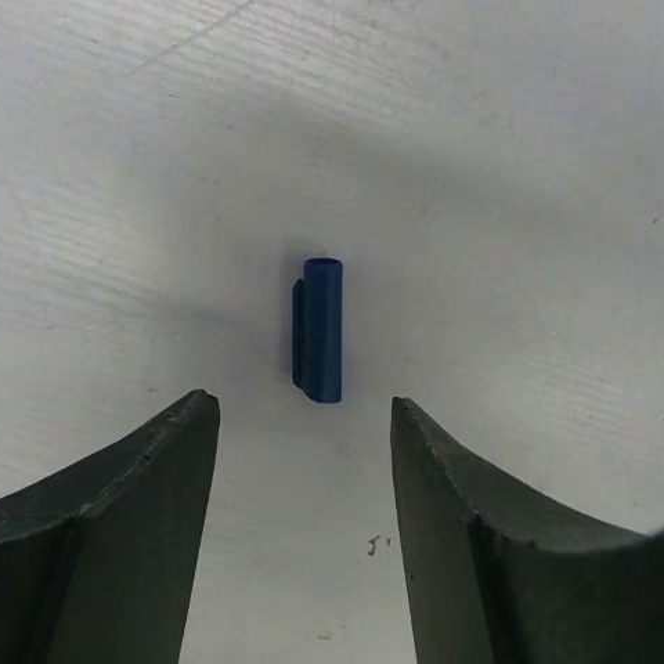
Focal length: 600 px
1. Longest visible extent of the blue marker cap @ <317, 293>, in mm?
Probably 42 mm.
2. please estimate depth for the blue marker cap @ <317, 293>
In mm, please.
167 mm, roughly.
